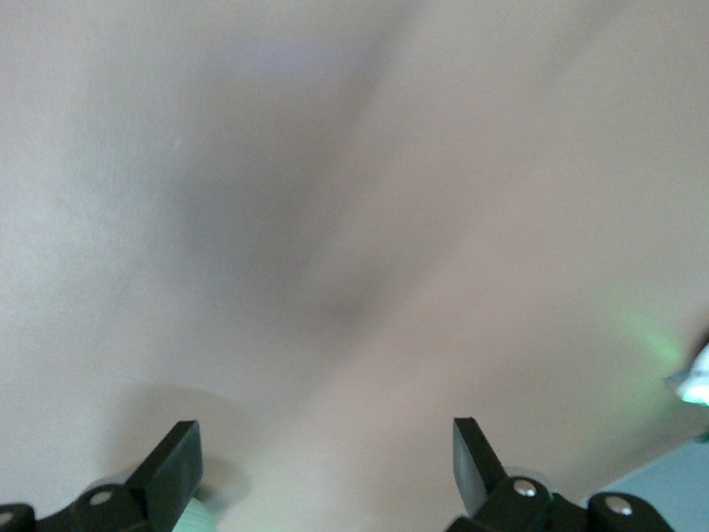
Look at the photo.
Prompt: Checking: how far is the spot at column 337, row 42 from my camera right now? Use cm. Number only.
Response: 19.9

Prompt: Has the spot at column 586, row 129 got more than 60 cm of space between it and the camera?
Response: No

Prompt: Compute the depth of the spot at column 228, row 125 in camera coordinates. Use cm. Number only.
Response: 21.6

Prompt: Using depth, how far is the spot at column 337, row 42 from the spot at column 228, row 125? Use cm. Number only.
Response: 6.7

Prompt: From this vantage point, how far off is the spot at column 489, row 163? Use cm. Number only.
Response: 25.2

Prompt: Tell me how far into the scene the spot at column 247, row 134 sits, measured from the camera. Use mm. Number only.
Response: 220

